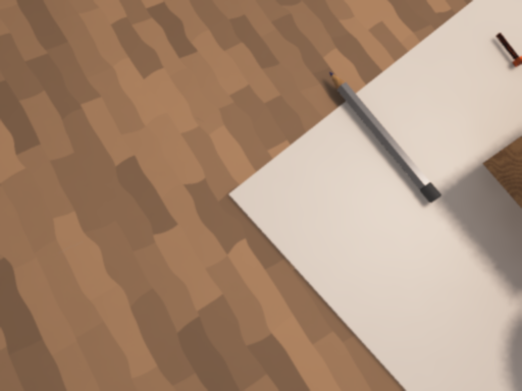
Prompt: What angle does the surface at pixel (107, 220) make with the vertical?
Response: 90 deg

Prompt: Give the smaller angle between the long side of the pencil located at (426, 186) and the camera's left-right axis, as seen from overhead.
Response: 55 deg

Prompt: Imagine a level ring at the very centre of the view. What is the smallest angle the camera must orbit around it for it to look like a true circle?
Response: 20 deg

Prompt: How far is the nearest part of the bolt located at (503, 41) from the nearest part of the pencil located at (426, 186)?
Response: 14.2 cm

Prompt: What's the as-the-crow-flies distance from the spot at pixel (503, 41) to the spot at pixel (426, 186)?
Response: 16.9 cm

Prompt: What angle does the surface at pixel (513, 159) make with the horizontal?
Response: 90 deg

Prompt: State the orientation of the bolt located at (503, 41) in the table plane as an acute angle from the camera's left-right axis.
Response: 64 deg

